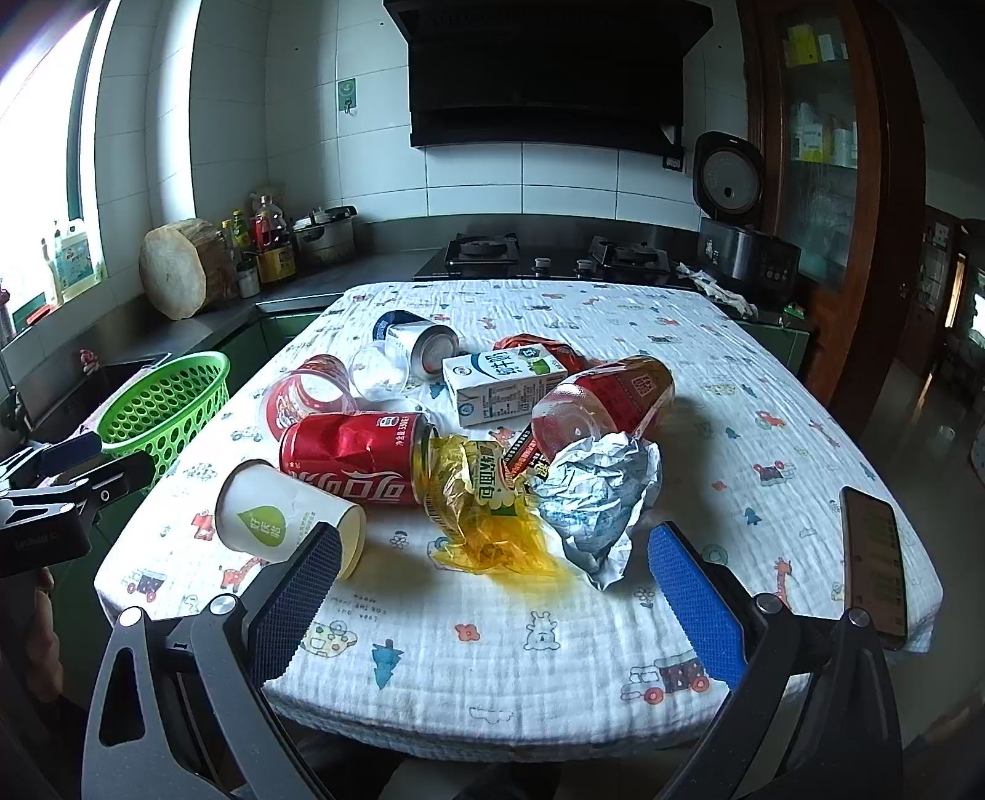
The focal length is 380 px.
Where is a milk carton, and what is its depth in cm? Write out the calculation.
Position in the image: (502, 376)
Opposite edges: (450, 394), (567, 373)
Size in pixels = sqrt((567 - 450)^2 + (394 - 373)^2) = 119 px
Actual size ≈ 11.1 cm
Distance = focal length * actual size / size in pixels = 380 * 11.1 / 119 = 35.4 cm
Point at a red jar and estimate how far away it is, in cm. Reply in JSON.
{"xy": [610, 397], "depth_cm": 23.7}
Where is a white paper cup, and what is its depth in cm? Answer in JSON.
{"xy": [284, 514], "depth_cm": 19.0}
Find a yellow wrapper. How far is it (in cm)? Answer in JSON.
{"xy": [487, 505], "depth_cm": 21.0}
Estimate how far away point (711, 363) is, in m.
0.45
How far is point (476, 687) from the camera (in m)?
0.16
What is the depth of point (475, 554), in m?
0.20
